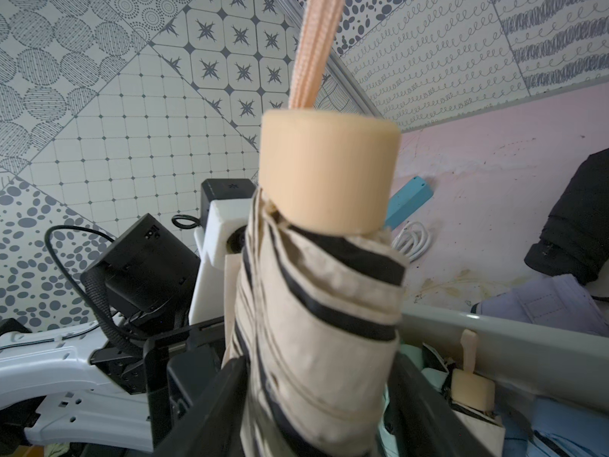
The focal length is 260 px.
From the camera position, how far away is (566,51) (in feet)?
1.31

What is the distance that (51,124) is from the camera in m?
0.52

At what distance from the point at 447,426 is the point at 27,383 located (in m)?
0.40

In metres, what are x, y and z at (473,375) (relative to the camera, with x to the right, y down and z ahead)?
(0.145, 0.117, 0.214)

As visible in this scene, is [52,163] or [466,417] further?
[52,163]

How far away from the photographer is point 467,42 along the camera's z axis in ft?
1.58

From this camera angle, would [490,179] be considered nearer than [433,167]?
Yes

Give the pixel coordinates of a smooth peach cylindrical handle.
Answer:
(329, 174)

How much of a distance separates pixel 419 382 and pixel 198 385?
102mm

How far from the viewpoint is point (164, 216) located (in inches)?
24.21

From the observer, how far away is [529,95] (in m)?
0.49

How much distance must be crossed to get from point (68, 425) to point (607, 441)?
530 mm

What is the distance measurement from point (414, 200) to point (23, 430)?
64.9 cm

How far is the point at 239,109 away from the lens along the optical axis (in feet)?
2.16

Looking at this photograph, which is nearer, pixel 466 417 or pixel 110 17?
pixel 466 417

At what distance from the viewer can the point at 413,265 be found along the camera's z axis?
45.2 centimetres

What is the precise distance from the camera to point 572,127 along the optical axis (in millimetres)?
371

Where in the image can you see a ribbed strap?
(311,51)

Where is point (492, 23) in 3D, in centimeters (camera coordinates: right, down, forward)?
(33.5, -34.1, 43.3)
